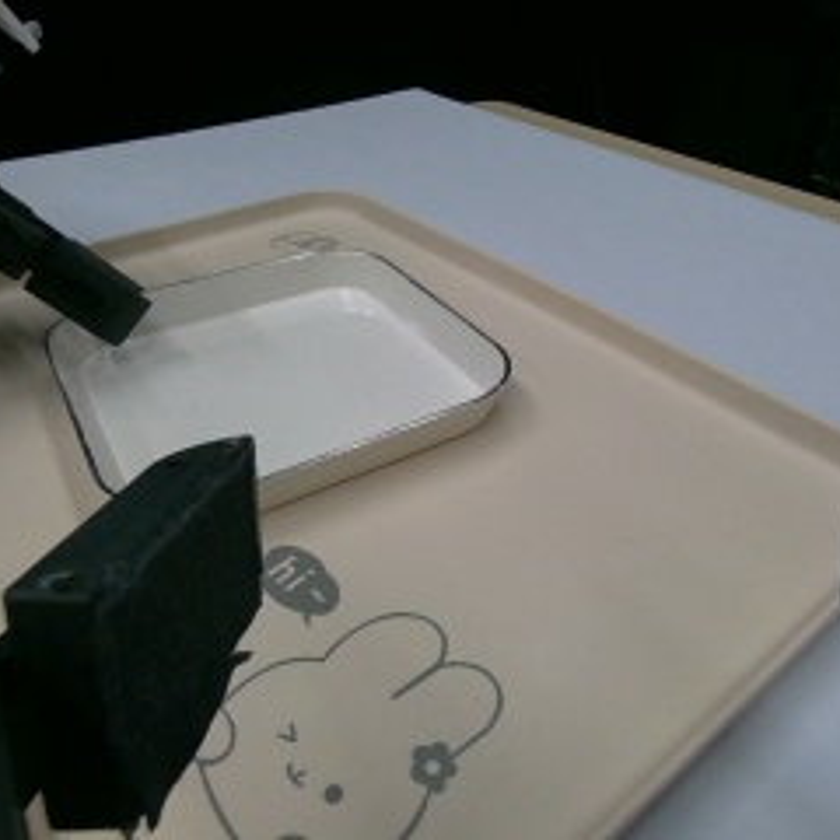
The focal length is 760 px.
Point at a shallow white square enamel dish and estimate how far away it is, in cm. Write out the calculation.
Location: (302, 351)
Edge pixels: (84, 443), (453, 311)
Size in pixels = √((453 − 84)² + (443 − 311)²) = 392 px
True size ≈ 15.7 cm
Distance from the camera = focal length × true size ÷ size in pixels = 760 × 15.7 ÷ 392 = 30.4 cm
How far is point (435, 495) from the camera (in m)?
0.260
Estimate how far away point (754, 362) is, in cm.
34.0
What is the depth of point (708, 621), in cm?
21.8
